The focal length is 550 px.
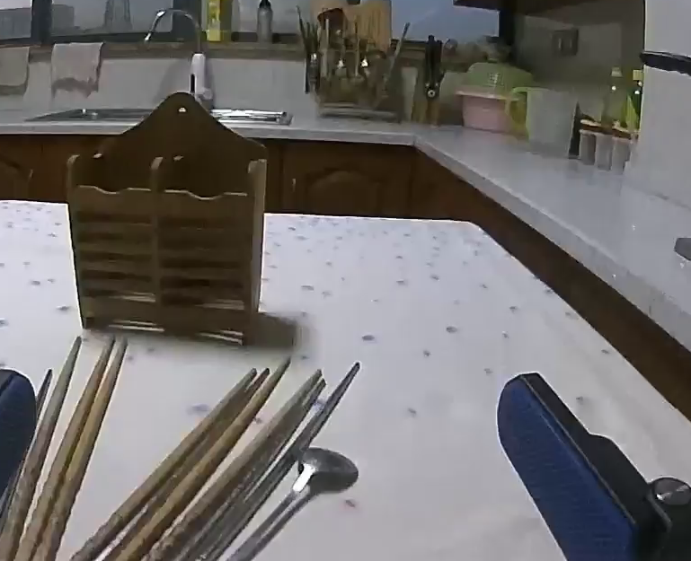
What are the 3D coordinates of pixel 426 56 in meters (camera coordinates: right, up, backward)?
(0.282, 0.723, -1.708)

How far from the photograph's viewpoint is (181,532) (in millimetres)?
227

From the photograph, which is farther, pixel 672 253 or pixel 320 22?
pixel 320 22

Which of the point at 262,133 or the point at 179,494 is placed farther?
the point at 262,133

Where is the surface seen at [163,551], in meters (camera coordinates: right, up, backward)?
(-0.074, -0.121, -0.213)

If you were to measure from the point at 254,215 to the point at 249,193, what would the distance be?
0.017 metres

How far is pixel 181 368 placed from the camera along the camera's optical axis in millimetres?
369

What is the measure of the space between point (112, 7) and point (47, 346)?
201.3 cm

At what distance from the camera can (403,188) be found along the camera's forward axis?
1502mm

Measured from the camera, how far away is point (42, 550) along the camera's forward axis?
0.198m

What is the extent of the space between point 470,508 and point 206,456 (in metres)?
0.141

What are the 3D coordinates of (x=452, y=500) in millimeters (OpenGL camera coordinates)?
(58, -114, -269)

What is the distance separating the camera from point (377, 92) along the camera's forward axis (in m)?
1.740

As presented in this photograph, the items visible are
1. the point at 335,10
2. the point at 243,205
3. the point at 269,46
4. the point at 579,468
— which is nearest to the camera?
the point at 579,468

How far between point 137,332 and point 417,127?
142.3 centimetres

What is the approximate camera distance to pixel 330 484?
0.908ft

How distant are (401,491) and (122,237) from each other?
0.265 metres

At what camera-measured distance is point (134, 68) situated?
5.932ft

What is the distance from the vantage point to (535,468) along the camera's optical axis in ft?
0.319

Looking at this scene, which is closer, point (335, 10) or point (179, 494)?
point (179, 494)

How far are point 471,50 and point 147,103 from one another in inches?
48.04

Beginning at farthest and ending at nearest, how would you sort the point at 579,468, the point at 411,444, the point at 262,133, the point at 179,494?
the point at 262,133 → the point at 411,444 → the point at 179,494 → the point at 579,468

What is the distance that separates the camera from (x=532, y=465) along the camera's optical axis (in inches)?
3.87
